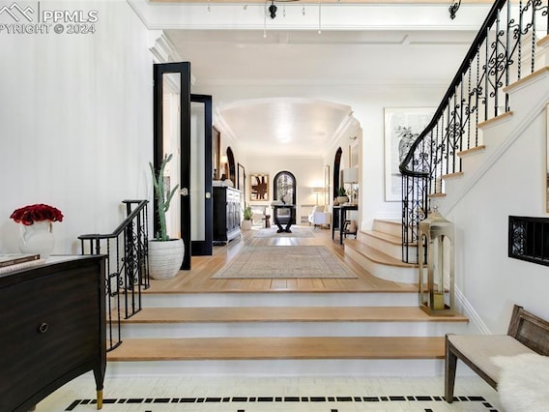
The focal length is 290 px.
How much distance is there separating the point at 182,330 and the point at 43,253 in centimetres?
112

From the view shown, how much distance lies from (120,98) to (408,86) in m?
4.42

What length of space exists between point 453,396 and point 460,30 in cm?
349

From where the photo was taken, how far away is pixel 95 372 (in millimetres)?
1761

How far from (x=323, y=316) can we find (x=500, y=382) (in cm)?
123

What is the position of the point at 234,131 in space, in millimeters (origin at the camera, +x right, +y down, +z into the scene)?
(-1130, -2133, 8460)

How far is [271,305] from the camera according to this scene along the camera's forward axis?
2.59 metres

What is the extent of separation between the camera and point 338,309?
2.52 meters

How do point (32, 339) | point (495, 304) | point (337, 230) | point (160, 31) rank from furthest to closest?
point (337, 230)
point (160, 31)
point (495, 304)
point (32, 339)

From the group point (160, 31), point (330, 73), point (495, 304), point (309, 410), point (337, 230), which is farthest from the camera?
point (337, 230)

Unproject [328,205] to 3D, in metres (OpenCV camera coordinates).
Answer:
(1.87, -0.01, 10.13)

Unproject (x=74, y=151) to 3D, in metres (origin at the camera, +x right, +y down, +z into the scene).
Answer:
(-1.49, -0.41, 2.26)

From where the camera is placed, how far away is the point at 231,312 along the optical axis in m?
2.47

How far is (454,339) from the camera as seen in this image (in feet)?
5.75

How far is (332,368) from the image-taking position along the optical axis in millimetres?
2044

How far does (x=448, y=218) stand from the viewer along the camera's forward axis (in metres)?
2.59

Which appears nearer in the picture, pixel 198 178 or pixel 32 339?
pixel 32 339

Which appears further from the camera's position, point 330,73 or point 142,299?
point 330,73

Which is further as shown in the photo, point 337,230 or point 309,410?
point 337,230

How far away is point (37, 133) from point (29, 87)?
11.3 inches

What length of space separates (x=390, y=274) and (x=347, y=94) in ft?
11.1

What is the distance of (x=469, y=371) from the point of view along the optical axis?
2044 millimetres

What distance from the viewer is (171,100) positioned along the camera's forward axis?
4532 mm
